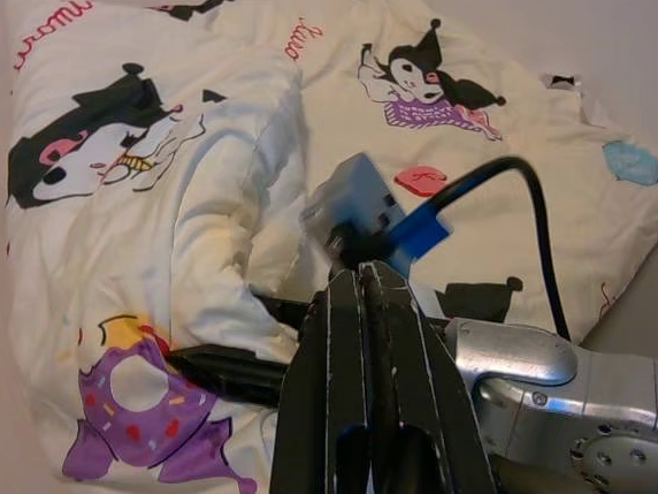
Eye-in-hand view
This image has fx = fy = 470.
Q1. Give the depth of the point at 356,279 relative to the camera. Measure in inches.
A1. around 3.8 in

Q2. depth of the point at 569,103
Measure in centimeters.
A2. around 74.0 cm

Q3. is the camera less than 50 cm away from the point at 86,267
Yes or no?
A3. yes

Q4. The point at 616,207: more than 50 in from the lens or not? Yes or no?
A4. no

